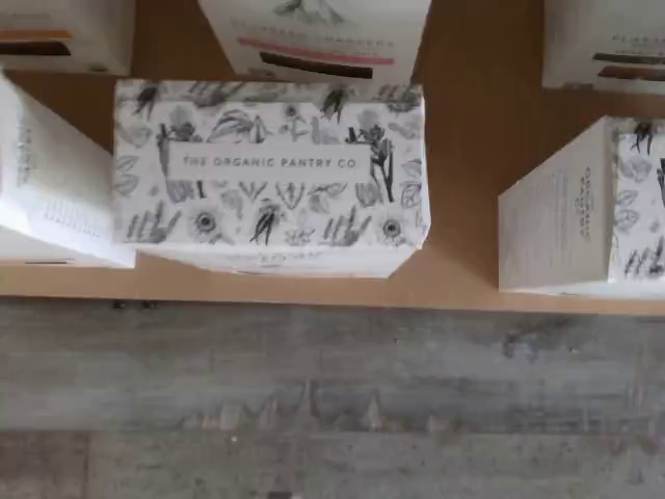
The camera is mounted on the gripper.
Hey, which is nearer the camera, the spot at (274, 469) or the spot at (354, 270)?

spot at (354, 270)

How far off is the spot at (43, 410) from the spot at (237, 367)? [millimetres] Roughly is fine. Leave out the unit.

150

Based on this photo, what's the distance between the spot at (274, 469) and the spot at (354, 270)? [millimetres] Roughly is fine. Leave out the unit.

204

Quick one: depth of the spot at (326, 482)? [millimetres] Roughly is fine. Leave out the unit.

473

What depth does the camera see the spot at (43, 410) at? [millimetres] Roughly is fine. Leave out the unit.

480

